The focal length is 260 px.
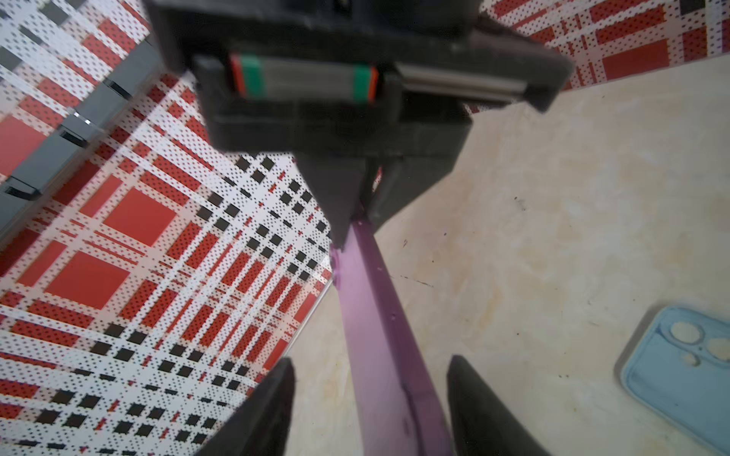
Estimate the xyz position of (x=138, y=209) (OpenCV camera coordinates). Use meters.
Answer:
(-0.380, -0.024, 0.420)

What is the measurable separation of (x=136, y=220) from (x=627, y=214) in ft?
2.16

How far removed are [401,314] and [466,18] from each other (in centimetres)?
7.1

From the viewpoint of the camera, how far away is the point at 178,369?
490mm

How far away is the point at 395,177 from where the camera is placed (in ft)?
0.27

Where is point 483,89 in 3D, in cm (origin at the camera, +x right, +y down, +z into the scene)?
(3.0, -3.4, 6.8)

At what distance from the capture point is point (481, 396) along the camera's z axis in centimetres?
7.2

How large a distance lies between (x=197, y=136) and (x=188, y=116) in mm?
31

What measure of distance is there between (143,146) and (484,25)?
52.0cm

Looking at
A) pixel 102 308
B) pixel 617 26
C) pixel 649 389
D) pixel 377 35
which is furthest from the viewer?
pixel 102 308

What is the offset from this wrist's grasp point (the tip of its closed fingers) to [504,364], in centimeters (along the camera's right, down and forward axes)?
(13.3, 7.7, 15.9)

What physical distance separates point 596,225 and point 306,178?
1.031ft

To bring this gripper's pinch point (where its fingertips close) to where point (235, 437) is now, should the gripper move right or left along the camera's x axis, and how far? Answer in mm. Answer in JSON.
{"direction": "left", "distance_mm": 33}

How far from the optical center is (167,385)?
1.583 ft

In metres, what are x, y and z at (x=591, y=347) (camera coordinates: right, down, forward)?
(0.186, 0.097, 0.217)

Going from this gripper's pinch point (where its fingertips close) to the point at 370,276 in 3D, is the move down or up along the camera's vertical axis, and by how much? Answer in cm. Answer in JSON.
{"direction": "up", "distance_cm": 3.5}

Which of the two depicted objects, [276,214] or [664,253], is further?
[276,214]

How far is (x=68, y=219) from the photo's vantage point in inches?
14.91

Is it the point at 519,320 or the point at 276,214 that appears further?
the point at 276,214

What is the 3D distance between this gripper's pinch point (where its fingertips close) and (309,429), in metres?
0.38

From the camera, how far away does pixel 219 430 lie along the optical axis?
6.4cm

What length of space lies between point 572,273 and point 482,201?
0.518 ft

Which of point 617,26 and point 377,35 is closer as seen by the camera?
point 377,35

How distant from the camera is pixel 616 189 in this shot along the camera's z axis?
27.0 centimetres

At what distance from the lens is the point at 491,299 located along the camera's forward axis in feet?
0.98

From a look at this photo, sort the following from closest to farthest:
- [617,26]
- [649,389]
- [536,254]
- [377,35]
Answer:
[377,35] < [649,389] < [536,254] < [617,26]

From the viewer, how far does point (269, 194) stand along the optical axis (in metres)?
0.53
